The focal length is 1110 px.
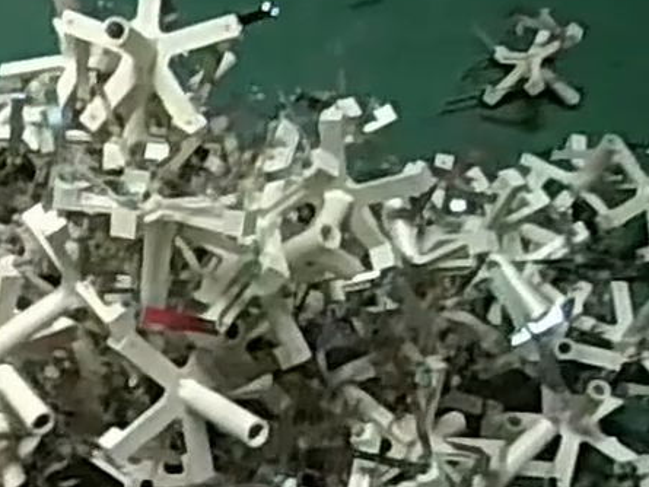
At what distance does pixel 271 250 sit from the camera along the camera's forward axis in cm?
58.4

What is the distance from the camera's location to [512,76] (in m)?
1.114

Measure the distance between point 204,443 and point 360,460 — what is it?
0.358 feet

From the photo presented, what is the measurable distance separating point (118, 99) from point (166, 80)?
0.031 metres

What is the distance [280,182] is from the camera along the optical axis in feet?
1.979

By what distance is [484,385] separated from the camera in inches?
37.20

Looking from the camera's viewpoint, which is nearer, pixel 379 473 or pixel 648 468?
pixel 379 473

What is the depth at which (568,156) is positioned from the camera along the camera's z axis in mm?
1044

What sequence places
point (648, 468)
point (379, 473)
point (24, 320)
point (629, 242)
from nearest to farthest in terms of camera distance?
point (24, 320), point (379, 473), point (648, 468), point (629, 242)

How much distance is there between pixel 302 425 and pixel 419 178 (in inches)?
7.07

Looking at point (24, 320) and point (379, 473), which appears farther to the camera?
point (379, 473)

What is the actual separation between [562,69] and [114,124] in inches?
24.61

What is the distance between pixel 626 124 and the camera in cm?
107.6

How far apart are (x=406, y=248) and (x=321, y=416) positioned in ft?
0.409

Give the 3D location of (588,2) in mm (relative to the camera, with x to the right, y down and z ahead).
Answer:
(255, -236, 1146)

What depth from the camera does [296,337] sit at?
635 mm

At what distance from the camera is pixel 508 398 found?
0.929 meters

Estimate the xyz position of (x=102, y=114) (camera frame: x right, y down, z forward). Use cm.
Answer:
(-13.2, -7.7, 65.6)

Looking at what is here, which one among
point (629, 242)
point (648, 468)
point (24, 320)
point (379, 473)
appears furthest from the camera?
point (629, 242)

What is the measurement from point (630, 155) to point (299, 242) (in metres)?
0.513

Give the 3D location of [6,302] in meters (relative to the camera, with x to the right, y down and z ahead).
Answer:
(-0.178, 0.033, 0.605)

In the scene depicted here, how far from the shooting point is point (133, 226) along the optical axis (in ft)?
1.739
